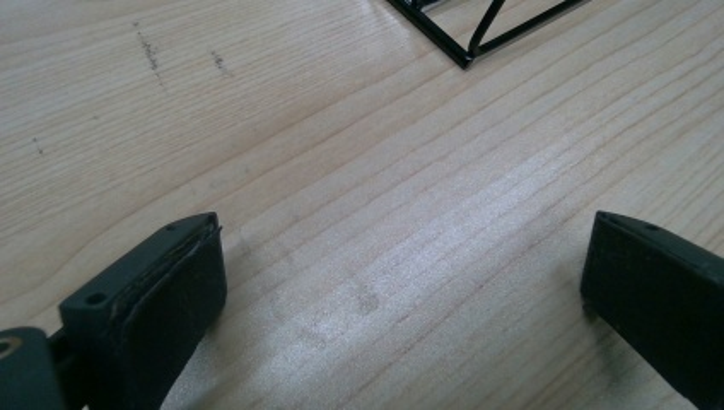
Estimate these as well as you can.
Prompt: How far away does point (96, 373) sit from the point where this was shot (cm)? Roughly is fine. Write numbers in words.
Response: Six centimetres.

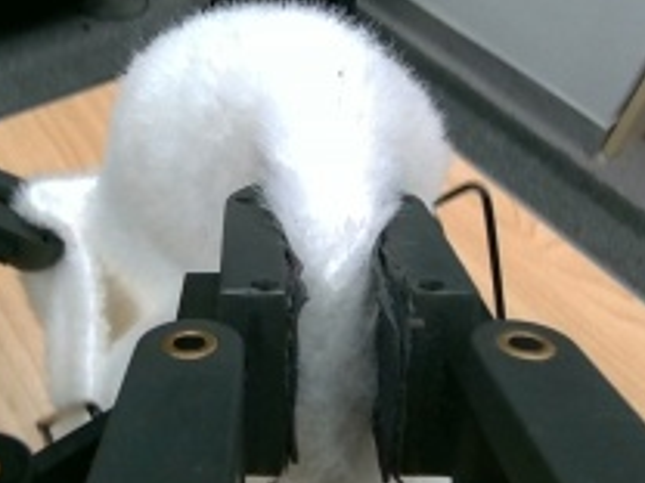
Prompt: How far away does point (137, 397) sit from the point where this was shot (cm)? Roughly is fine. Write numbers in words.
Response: Six centimetres.

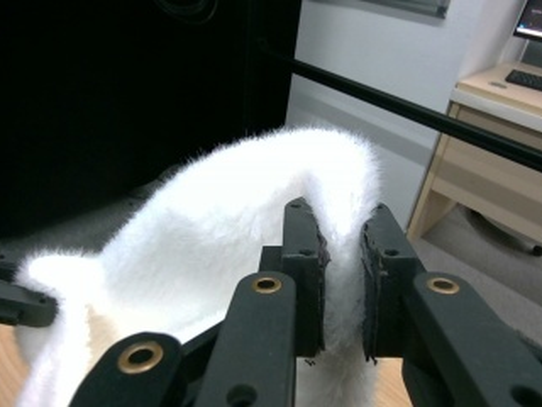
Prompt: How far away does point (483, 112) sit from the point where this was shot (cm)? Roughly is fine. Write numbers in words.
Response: One hundred eleven centimetres.

